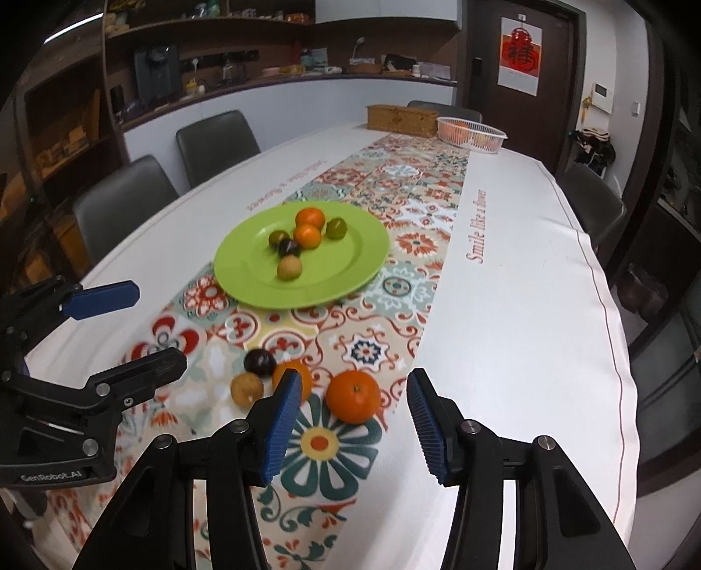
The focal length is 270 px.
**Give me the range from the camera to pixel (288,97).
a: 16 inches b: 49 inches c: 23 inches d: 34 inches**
b

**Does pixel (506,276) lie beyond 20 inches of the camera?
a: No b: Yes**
a

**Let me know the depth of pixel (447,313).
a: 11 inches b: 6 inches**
a

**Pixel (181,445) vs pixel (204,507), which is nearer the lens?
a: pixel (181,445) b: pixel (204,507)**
a

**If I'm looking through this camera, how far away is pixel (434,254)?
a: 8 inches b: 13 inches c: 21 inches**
b

